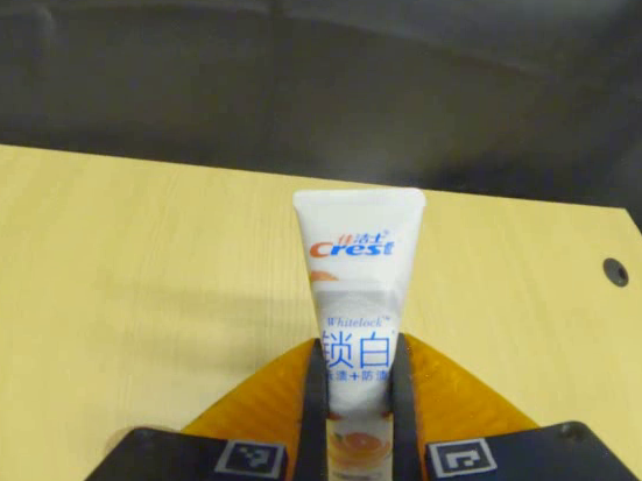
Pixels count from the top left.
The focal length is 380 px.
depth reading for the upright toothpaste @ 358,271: 0.120 metres
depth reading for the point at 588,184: 0.546 metres
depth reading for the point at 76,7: 0.296 metres
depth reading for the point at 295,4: 0.324 metres
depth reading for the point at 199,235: 0.361 metres
